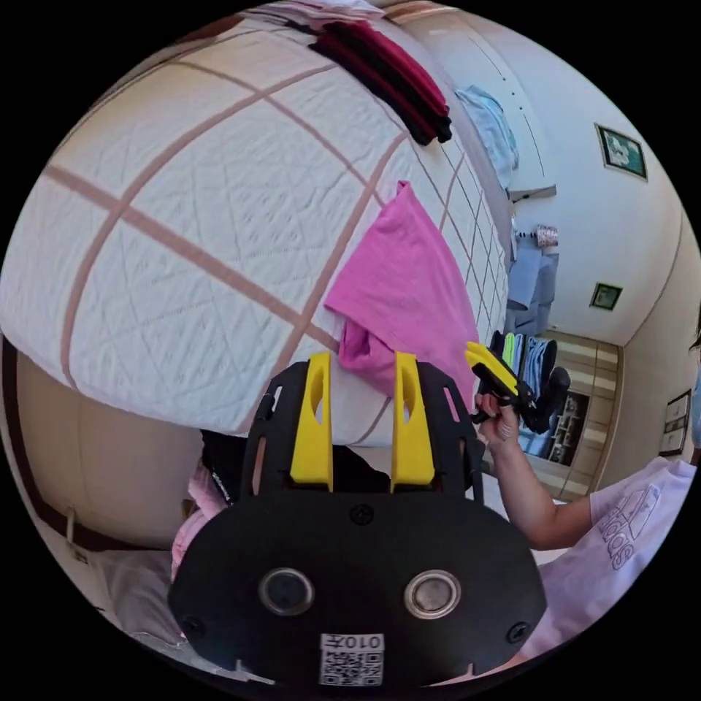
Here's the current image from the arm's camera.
In the real scene, pixel (x=339, y=342) and pixel (x=504, y=296) are separated by 48 inches, point to point.
Of pixel (x=339, y=342) and pixel (x=504, y=296), the one in front from the camera's view is pixel (x=339, y=342).
Measured from the camera, the closer of pixel (x=313, y=183) and pixel (x=420, y=182) is pixel (x=313, y=183).
Between pixel (x=465, y=237) and pixel (x=187, y=417), the object deeper in the scene is pixel (x=465, y=237).
Relative to the camera, pixel (x=281, y=420) sits at a depth of 3 inches.
